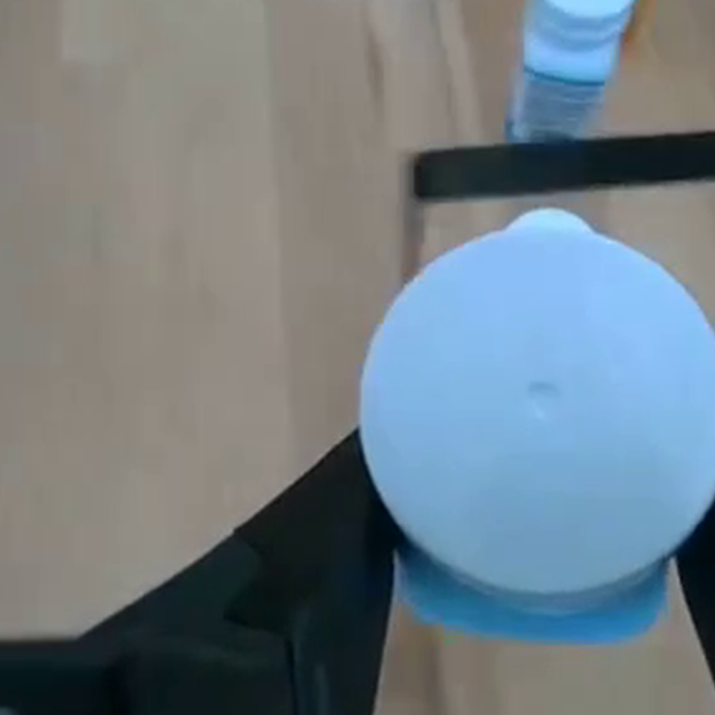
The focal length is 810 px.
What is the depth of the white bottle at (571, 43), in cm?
31.7
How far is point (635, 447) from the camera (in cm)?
8.3
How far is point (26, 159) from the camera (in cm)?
34.7
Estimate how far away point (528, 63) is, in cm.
32.1
